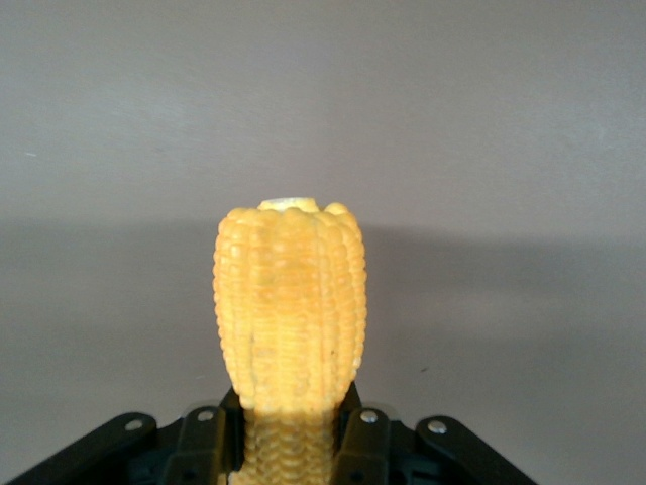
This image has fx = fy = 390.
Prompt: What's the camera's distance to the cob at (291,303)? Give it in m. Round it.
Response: 0.11 meters

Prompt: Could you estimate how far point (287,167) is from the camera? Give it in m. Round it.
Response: 0.23 meters

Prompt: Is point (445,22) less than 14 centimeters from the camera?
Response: no

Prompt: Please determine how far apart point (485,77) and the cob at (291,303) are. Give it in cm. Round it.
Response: 18 centimeters

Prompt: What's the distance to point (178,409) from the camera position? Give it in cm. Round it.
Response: 26 centimeters

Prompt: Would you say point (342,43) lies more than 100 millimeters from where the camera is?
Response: yes

